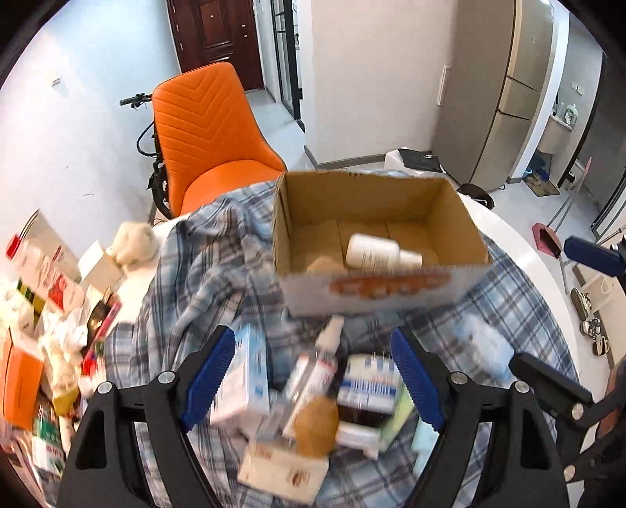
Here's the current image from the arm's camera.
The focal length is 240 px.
Does the camera see the blue-white carton @ <245, 375> at a greater distance than the orange chair @ <207, 133>? (yes/no)
Answer:
no
Out of the open cardboard box @ <376, 203> and pixel <445, 296>, which one is the farther away? Tell me briefly.
Answer:
The open cardboard box @ <376, 203>, I'd say.
Is the spray bottle @ <321, 352> out past 50cm from the camera? (yes/no)
Answer:
no
depth from camera for the white bottle @ <376, 252>
Tell me briefly.
Answer:
Roughly 26.2cm from the viewpoint.
how far between the spray bottle @ <321, 352> and pixel <250, 374>
Tell me briefly.
Answer:
My estimate is 6.9cm.
How far away from the viewer does the medicine box @ <370, 385> sit? Tell me briefly.
Answer:
17.3cm, roughly.
Pick the farther one: pixel <377, 412> or pixel <486, 201>. Tell me briefly.
Answer:
Pixel <486, 201>.
How much is the distance from pixel <377, 412> to the white bottle @ <376, 252>? Tell me briefly.
Answer:
Best guess: 16.8cm.
